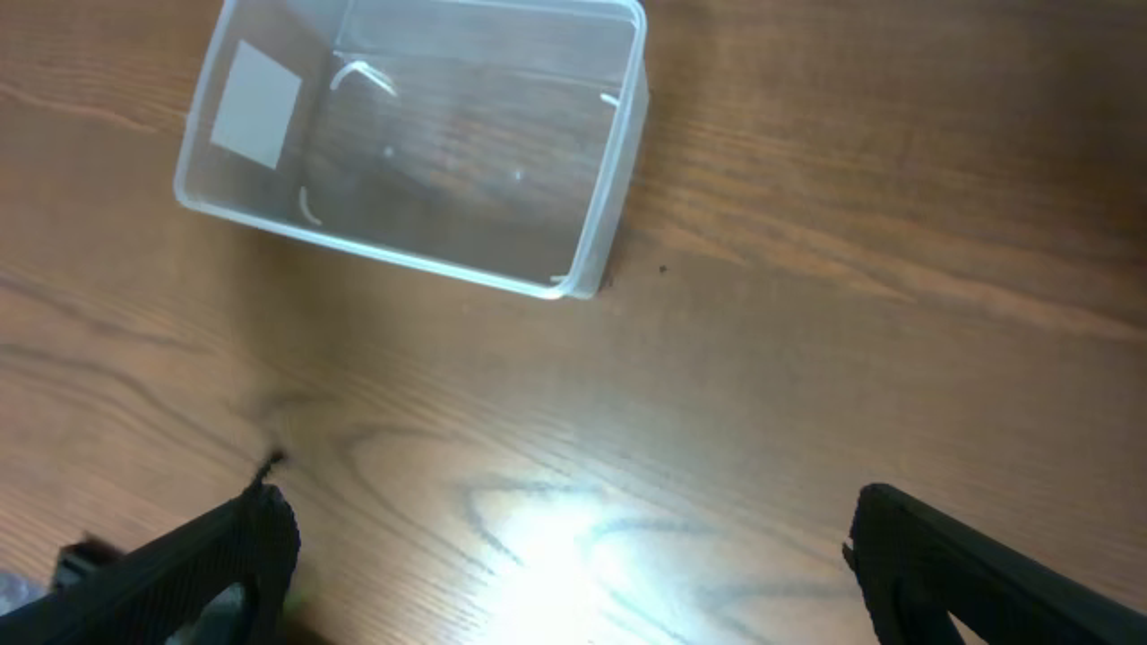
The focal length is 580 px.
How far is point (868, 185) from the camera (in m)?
0.382
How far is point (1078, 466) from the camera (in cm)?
33.7
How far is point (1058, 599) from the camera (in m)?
0.062
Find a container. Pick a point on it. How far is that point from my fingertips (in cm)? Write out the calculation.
Where the fingertips would meet: at (566, 533), depth ≈ 9.5 cm
Container: at (413, 135), depth ≈ 48.0 cm
Ahead = object depth - fingertip depth = 48.0 - 9.5 = 38.5 cm
Right of the fingertips ≈ -12.8 cm
Down from the fingertips ≈ -18.8 cm
Total distance = √(ahead² + right² + down²) = √(38.5² + (-12.8)² + (-18.8)²) = 44.7 cm
